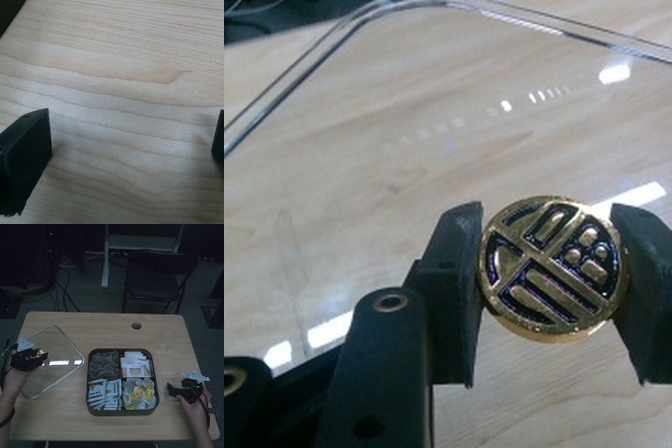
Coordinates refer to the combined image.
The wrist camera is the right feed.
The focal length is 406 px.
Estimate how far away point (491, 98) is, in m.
0.281
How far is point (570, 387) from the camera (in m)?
0.174
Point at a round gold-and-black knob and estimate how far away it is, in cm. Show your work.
Position in the image: (551, 269)
Edge pixels: (480, 266), (626, 266)
Size in pixels = 626 − 480 = 146 px
Real size ≈ 3.2 cm
Distance from the camera = focal length × real size / size in pixels = 406 × 3.2 / 146 = 8.9 cm
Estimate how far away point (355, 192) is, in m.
0.234
